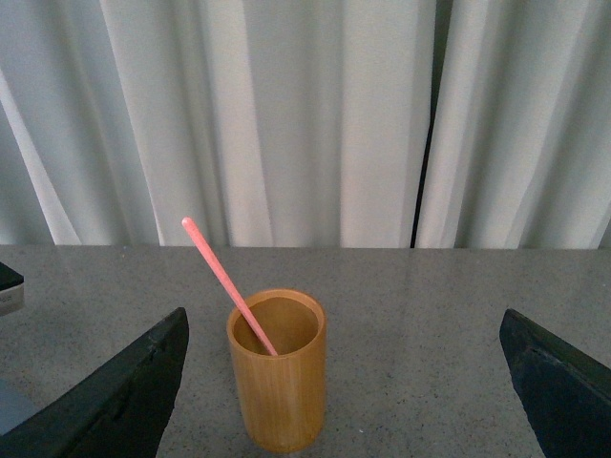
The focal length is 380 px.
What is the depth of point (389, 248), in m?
0.636
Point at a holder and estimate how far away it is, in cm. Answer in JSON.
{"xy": [276, 371], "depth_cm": 28.2}
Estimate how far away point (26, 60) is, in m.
0.502
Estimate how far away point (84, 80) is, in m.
0.561
